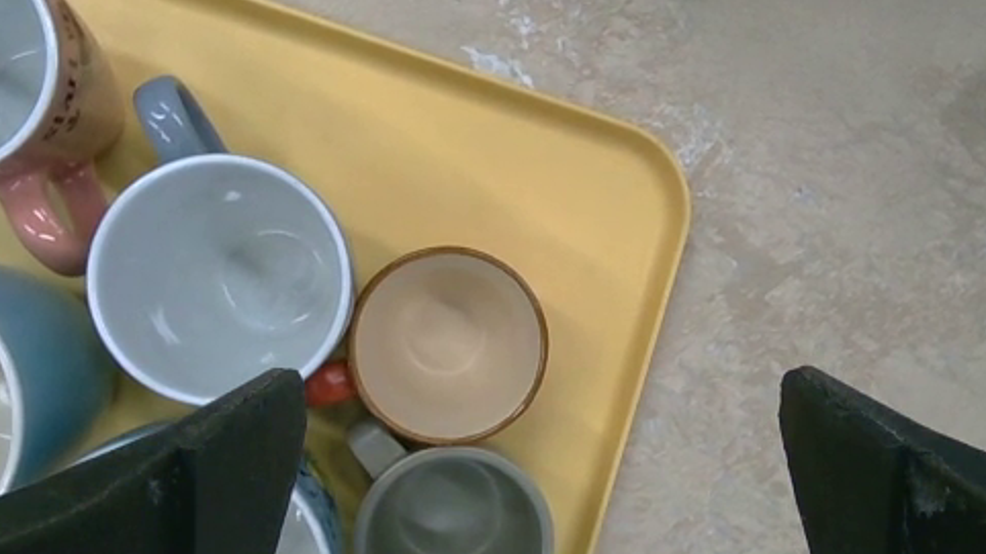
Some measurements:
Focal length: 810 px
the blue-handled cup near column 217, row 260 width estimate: 6.8 cm
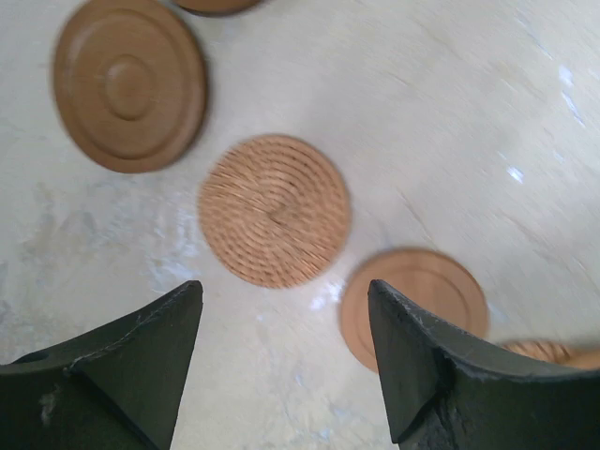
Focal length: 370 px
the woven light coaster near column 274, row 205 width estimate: 9.5 cm
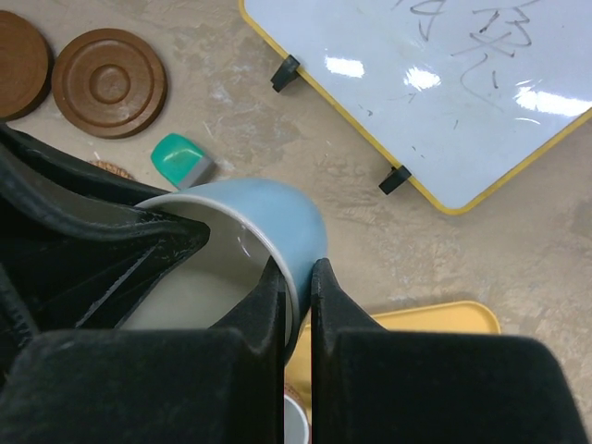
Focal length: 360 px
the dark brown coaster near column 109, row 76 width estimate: 11.2 cm
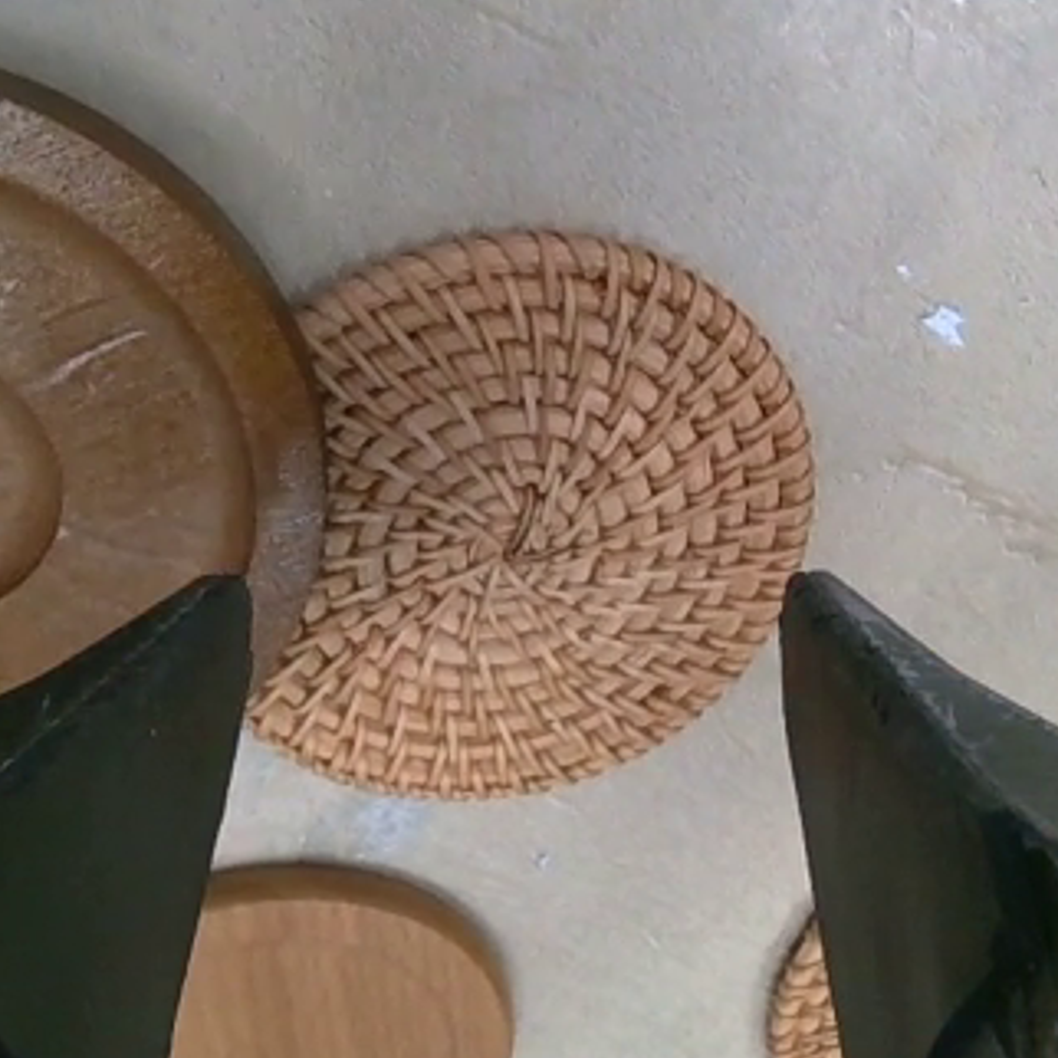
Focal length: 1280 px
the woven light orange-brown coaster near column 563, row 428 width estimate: 7.7 cm
